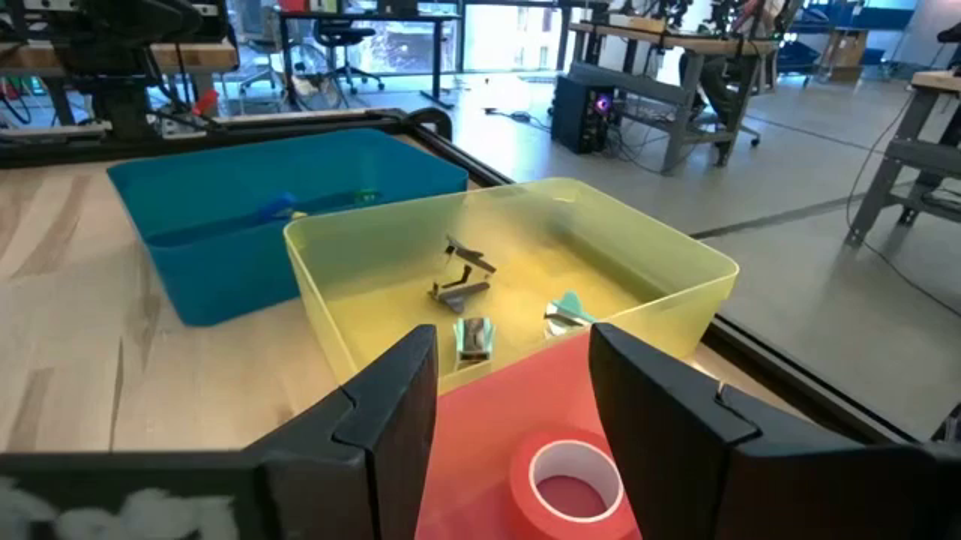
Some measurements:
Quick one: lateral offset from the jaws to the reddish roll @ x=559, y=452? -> 29 millimeters to the right.
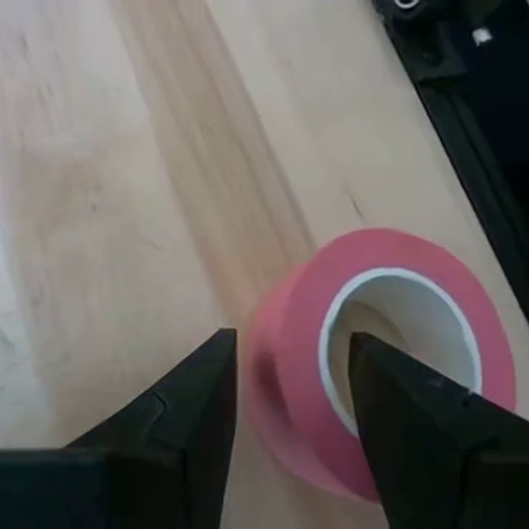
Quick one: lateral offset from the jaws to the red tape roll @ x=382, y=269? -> 19 millimeters to the right.
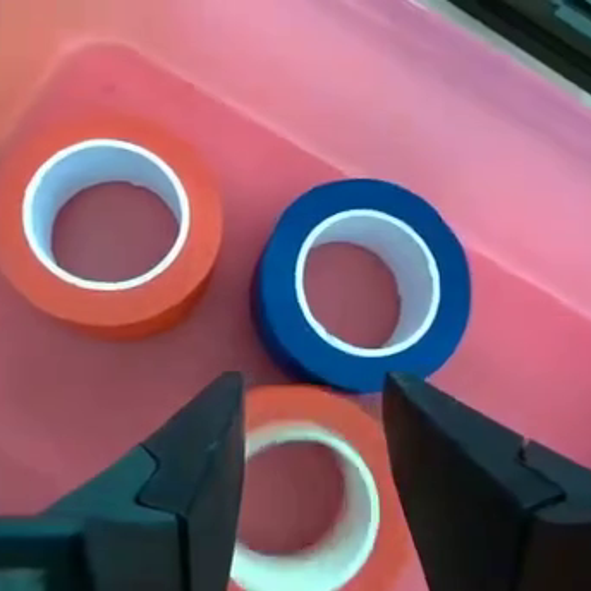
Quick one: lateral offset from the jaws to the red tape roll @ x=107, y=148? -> 58 millimeters to the left.
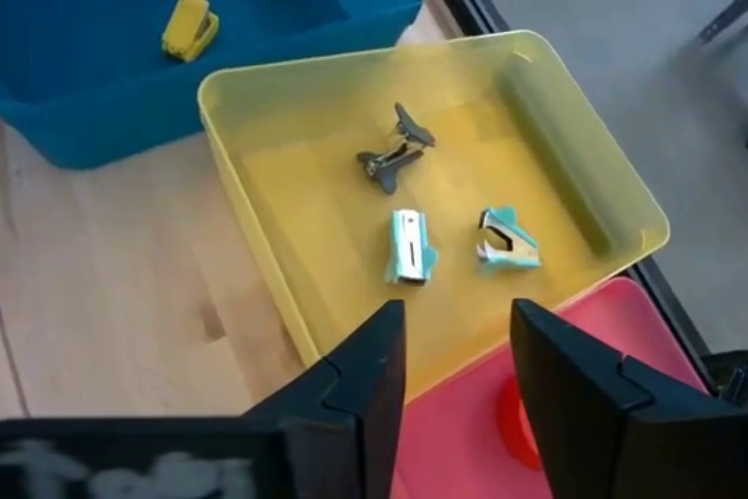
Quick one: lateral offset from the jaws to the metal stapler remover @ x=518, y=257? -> 54 millimeters to the right.
